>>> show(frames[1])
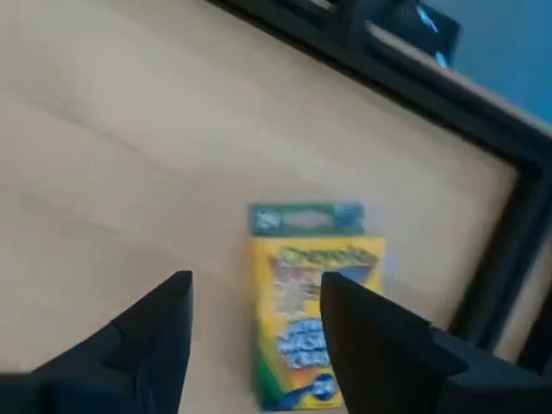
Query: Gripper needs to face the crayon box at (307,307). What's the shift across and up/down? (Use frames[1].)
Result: 3.8 centimeters to the right and 6.5 centimeters down
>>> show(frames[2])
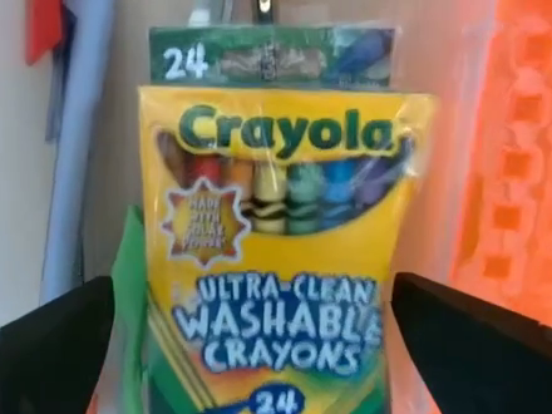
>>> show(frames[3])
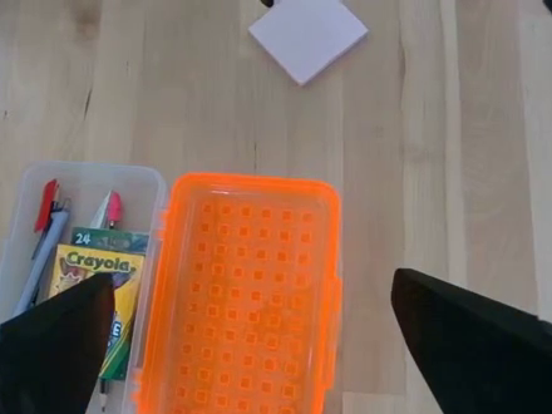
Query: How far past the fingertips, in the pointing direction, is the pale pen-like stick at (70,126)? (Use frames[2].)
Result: 3.6 centimeters
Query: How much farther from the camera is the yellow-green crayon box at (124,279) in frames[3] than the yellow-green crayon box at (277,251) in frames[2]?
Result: 22.2 centimeters
